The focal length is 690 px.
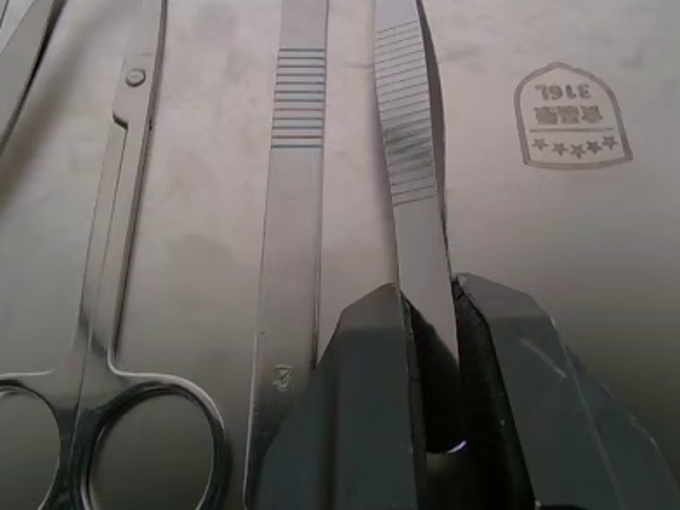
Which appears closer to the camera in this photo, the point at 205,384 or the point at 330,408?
the point at 330,408

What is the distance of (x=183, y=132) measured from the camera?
0.122 metres

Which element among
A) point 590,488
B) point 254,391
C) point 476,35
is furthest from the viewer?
point 476,35

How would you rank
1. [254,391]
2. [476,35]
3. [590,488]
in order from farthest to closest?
1. [476,35]
2. [254,391]
3. [590,488]

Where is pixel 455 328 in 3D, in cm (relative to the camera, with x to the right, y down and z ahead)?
(1.6, 1.0, 9.6)

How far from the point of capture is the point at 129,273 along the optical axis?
11.0 cm

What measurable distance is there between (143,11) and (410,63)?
0.054 meters

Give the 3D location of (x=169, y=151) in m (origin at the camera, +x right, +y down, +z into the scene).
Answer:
(-0.030, -0.018, 0.121)

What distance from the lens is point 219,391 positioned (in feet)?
0.331

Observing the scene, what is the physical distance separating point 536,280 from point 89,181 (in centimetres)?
7.7

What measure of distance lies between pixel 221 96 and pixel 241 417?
5.9 cm

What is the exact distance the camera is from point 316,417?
72mm

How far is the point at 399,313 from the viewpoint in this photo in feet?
0.299

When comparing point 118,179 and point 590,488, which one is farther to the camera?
point 118,179

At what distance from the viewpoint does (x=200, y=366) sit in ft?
0.337

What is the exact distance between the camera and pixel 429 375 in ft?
0.303

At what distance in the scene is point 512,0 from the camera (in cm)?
13.3

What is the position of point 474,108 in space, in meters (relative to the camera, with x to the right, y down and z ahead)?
(0.024, -0.026, 0.122)

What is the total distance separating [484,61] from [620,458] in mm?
84

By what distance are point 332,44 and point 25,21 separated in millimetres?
62

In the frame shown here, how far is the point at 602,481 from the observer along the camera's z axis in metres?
0.061

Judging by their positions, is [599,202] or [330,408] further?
[599,202]

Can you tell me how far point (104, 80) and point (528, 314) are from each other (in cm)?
9.0
